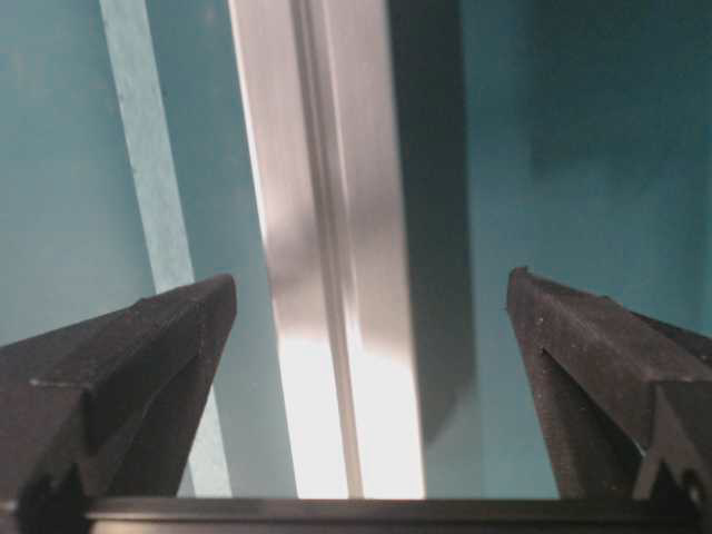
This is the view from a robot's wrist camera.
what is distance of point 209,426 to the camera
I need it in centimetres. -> 22.4
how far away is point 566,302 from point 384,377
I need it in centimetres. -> 4.7
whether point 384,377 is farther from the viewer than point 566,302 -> Yes.
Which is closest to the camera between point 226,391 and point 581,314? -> point 581,314
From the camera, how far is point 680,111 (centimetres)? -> 19.4
